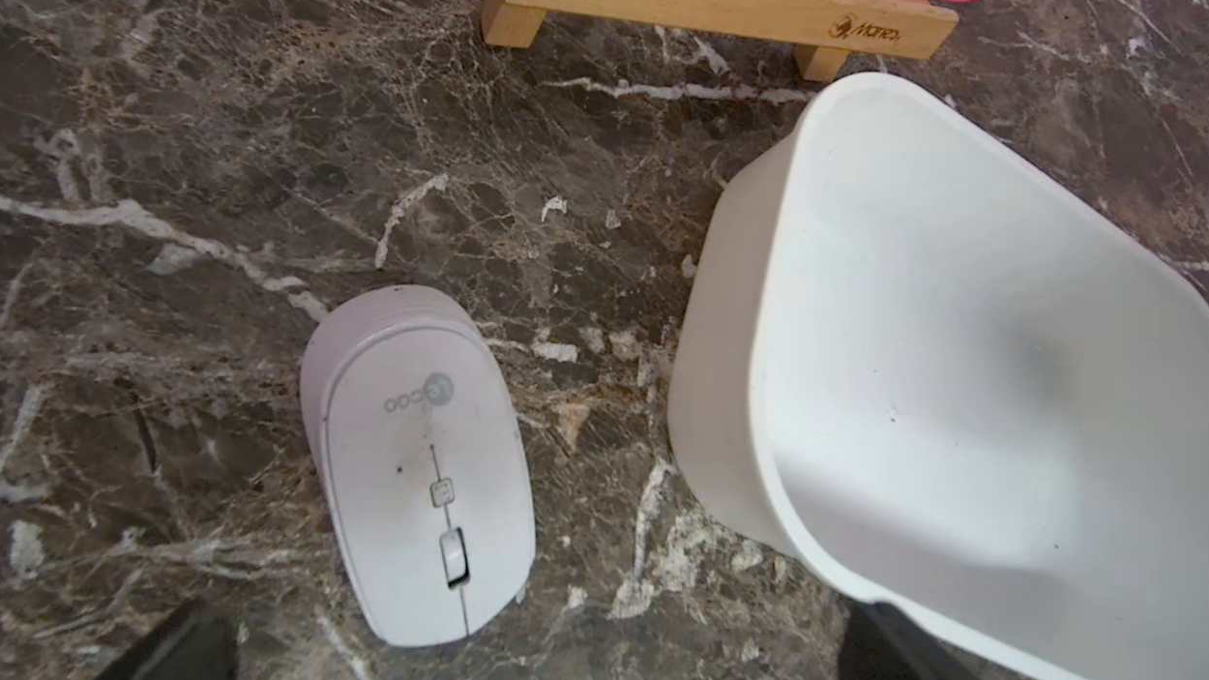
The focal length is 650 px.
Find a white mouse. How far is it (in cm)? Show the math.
Location: (413, 427)
Edges: (325, 491), (519, 435)
Size in pixels = √((519 - 325)² + (491 - 435)²) = 202 px
Real size ≈ 5.6 cm
Distance = focal length × real size / size in pixels = 650 × 5.6 / 202 = 18.0 cm
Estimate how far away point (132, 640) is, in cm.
17.2
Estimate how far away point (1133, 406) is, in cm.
29.4
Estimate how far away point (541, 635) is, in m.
0.211
